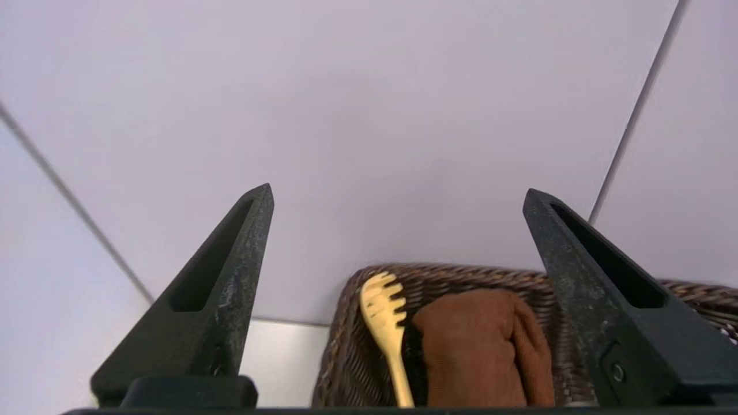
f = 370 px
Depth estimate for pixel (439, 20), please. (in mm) 185 mm
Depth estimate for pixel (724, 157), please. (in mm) 215 mm
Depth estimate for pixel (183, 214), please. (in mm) 307 mm
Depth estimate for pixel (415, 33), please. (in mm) 190 mm
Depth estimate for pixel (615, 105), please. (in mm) 202 mm
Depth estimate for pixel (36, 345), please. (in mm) 287 mm
